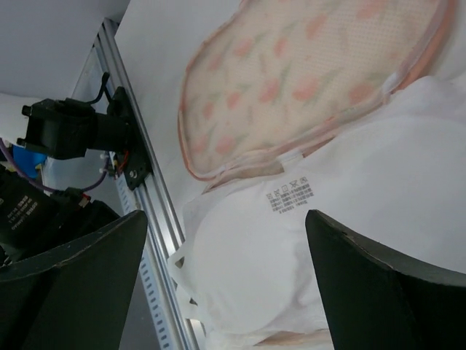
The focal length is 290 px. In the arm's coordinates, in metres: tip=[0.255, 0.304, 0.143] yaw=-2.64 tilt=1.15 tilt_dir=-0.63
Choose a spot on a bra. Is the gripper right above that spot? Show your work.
Bra: pixel (291, 255)
Going straight down, the gripper lands at: (330, 212)
Gap right in the picture ~ -0.017 m
Gap up in the picture ~ -0.033 m
Picture right, in the arm's axes = (cos(yaw), sin(yaw)) = (cos(-2.64), sin(-2.64)) = (-0.877, -0.481)
Picture up, in the arm's axes = (-sin(yaw), cos(yaw)) = (0.481, -0.877)
Move = gap right * picture right + gap up * picture up = -0.017 * (-0.877, -0.481) + (-0.033) * (0.481, -0.877) = (-0.001, 0.037) m
Goal = tip + move = (0.255, 0.304) + (-0.001, 0.037) = (0.254, 0.341) m
Distance to move = sqrt((-0.001)**2 + 0.037**2) = 0.037 m
Lined up (within 0.02 m)? 0.037 >= 0.02, so no
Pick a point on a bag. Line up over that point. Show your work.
Bag: pixel (291, 81)
Going straight down, the gripper lands at: (330, 212)
Gap right in the picture ~ -0.034 m
Gap up in the picture ~ 0.125 m
Picture right, in the arm's axes = (cos(yaw), sin(yaw)) = (cos(-2.64), sin(-2.64)) = (-0.877, -0.481)
Picture up, in the arm's axes = (-sin(yaw), cos(yaw)) = (0.481, -0.877)
Move = gap right * picture right + gap up * picture up = -0.034 * (-0.877, -0.481) + 0.125 * (0.481, -0.877) = (0.090, -0.093) m
Goal = tip + move = (0.255, 0.304) + (0.090, -0.093) = (0.345, 0.211) m
Distance to move = sqrt(0.090**2 + (-0.093)**2) = 0.129 m
Lined up before moving (within 0.02 m)? 0.129 >= 0.02, so no
